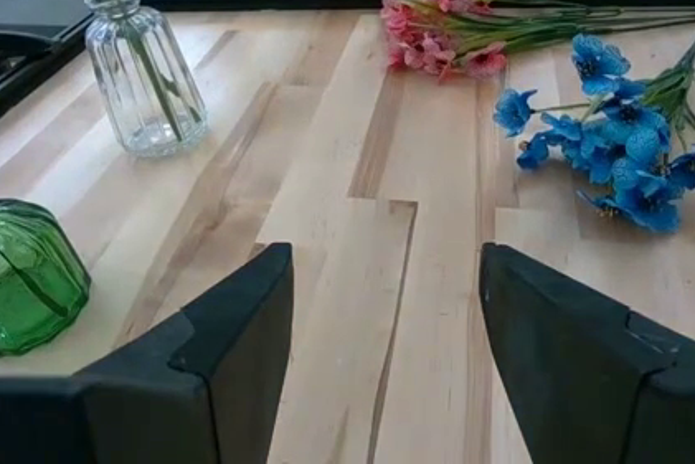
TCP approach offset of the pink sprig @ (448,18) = 0.340 m
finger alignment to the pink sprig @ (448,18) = right 0.074 m, up 0.025 m
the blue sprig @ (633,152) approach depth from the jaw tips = 0.160 m
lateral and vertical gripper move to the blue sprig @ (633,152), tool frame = right 0.137 m, down 0.027 m
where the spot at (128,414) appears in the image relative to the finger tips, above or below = below
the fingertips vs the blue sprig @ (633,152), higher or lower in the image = lower
